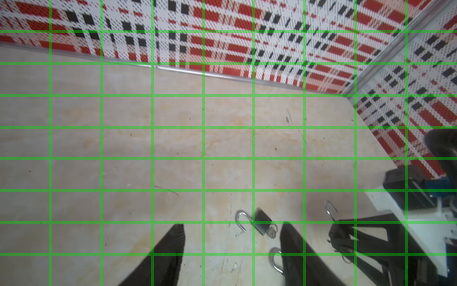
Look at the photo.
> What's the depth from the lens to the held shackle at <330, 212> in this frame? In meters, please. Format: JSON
{"result_m": 0.370}
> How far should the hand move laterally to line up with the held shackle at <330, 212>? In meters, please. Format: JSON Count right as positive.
{"right_m": 0.230}
